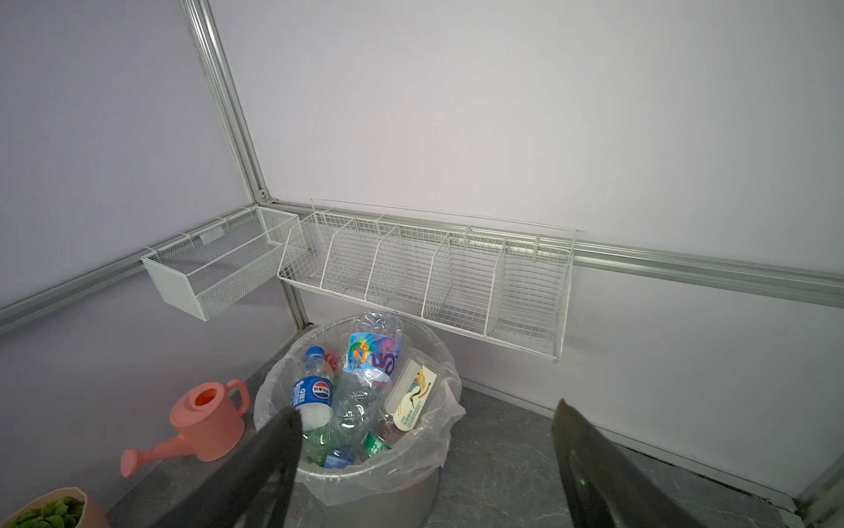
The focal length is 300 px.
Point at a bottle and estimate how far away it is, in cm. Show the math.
Pixel: (312, 397)
Opposite edges: (290, 403), (331, 407)
Apparent span = sqrt((331 - 290)^2 + (407 - 403)^2) = 41 px
Physical span ≈ 5.5 cm
Depth = focal length * physical span / apparent span = 300 * 5.5 / 41 = 40.2 cm
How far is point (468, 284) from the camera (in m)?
0.60
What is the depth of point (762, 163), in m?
0.34
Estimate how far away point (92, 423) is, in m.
0.55
